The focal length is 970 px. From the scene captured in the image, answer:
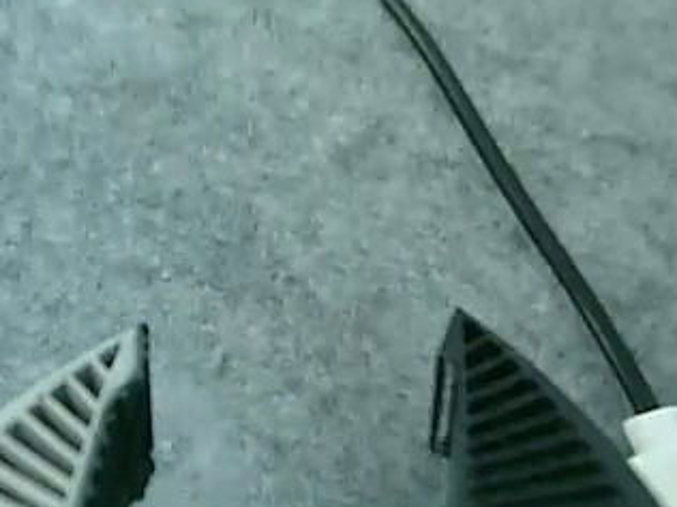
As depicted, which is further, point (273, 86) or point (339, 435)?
point (273, 86)

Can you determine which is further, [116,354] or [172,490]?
[172,490]

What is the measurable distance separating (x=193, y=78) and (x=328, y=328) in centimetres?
7.6

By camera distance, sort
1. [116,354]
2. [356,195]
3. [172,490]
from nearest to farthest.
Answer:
[116,354] → [172,490] → [356,195]

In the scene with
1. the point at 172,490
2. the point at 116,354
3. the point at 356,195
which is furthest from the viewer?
the point at 356,195

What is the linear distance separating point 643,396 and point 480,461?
0.413ft

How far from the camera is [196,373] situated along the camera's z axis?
0.219 meters

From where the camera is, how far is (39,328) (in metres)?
0.220

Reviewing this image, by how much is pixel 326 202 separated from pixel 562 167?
59 mm

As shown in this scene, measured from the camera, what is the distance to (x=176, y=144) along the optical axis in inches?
9.45

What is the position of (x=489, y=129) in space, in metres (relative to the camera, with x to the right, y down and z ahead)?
(0.038, -0.031, 0.246)

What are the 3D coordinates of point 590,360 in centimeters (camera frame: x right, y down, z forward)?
(5.6, 2.4, 22.4)

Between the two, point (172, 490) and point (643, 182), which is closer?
point (172, 490)

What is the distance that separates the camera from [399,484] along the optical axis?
0.697 feet

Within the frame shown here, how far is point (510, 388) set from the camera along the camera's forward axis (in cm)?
11.3

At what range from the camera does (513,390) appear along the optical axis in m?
0.112

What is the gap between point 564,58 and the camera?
0.255m

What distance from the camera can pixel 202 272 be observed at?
8.96 inches

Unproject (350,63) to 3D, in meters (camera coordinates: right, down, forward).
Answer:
(0.003, -0.050, 0.252)

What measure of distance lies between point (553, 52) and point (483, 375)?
161 millimetres

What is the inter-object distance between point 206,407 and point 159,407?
0.034 ft

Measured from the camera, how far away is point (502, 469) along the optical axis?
0.102 meters

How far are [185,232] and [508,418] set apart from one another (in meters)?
0.136
